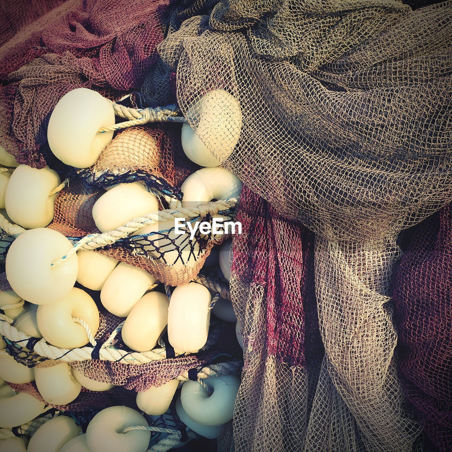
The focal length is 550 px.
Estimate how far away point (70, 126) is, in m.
1.080
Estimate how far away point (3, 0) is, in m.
1.299
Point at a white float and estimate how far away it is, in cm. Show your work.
Location: (80, 127)
Endpoints: (69, 164), (91, 89)
Size in pixels = sqrt((91 - 69)^2 + (164 - 89)^2) = 78 px
Real size ≈ 15.5 cm
Distance from the camera = focal length * real size / size in pixels = 550 * 15.5 / 78 = 109.3 cm
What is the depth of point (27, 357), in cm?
114.5
